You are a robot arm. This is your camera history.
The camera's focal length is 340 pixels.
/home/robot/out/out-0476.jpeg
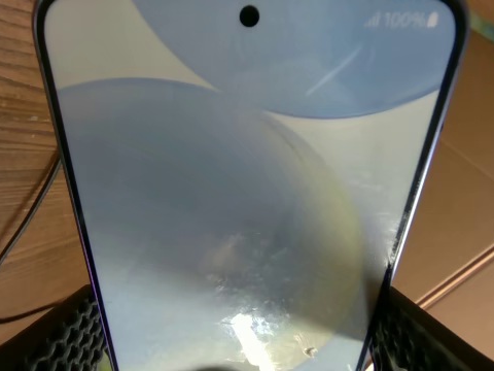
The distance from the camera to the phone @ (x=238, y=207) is 7.3 centimetres.
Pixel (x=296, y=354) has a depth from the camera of 9.4 centimetres.
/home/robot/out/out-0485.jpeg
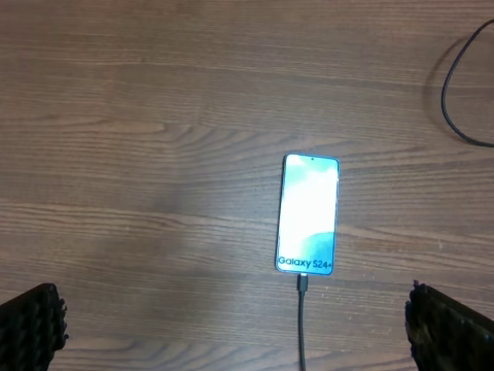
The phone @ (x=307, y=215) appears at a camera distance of 45.0 centimetres.
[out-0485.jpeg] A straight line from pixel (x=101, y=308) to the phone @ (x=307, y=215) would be 29.1 centimetres long.
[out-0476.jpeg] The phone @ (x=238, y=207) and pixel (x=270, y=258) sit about 1.6 centimetres from each other.
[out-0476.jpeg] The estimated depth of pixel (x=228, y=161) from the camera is 6.8 centimetres.
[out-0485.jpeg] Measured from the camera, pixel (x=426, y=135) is 49.5 centimetres away.
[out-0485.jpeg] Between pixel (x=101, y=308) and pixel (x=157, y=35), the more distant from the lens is pixel (x=157, y=35).
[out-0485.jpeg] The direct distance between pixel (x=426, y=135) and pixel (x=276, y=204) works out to 24.4 centimetres.
